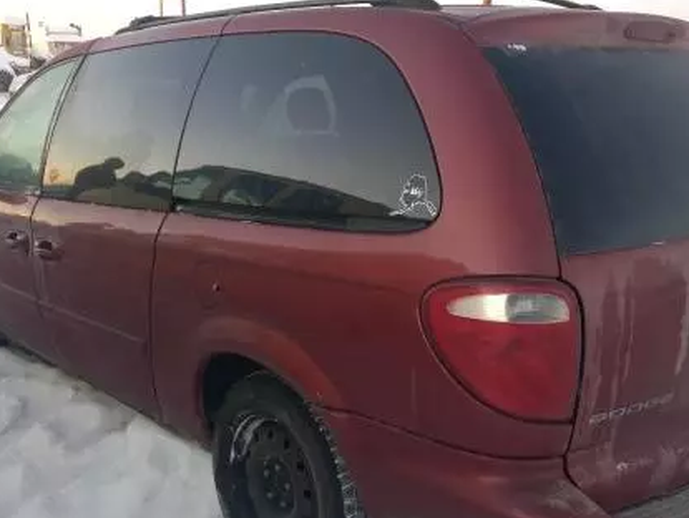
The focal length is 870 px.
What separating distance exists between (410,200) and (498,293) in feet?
1.10

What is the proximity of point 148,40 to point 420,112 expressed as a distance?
153 cm

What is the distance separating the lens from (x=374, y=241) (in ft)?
6.92

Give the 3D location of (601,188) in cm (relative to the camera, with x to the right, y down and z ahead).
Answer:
(59, -16, 200)

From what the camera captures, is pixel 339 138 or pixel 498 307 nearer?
pixel 498 307

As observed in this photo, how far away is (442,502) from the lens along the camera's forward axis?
6.64ft

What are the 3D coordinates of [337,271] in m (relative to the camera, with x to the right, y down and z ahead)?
(-0.02, 0.03, 2.17)

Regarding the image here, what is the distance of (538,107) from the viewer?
2036mm

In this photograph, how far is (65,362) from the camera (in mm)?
3601

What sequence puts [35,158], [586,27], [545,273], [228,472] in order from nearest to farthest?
[545,273], [586,27], [228,472], [35,158]

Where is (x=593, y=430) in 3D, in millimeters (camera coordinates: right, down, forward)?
(563, 388, 1940)

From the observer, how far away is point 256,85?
2638 mm

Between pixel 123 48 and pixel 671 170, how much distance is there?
84.3 inches

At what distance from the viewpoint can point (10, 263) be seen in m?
3.86

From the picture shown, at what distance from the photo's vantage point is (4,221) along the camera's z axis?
3.86 meters

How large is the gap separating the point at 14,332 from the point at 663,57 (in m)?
3.06

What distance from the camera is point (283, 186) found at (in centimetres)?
241

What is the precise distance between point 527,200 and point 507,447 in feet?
1.80

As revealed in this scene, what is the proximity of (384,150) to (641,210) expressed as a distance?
63cm

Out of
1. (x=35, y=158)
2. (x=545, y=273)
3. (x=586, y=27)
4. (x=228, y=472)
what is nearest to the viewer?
(x=545, y=273)

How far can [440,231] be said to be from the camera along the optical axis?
1976mm

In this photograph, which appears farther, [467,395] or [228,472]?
[228,472]

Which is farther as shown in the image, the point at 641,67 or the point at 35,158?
the point at 35,158
